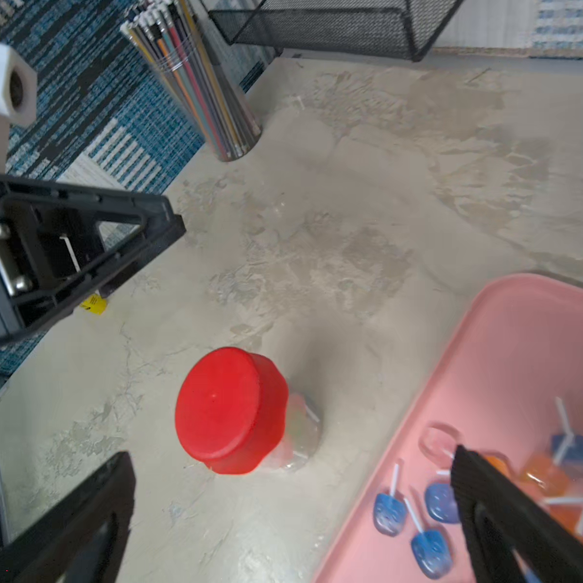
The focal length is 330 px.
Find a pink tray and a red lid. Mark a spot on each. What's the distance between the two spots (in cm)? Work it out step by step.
Pink tray: at (545, 341), depth ~ 22.8 cm
Red lid: at (231, 407), depth ~ 19.2 cm
Offset across the image ~ 21.5 cm
Depth offset = 22.8 - 19.2 = 3.6 cm
Distance = sqrt(offset across the image**2 + depth offset**2) = sqrt(21.5**2 + 3.6**2) = 21.8 cm
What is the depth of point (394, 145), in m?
0.37
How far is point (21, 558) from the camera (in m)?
0.06
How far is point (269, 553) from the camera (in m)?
0.24
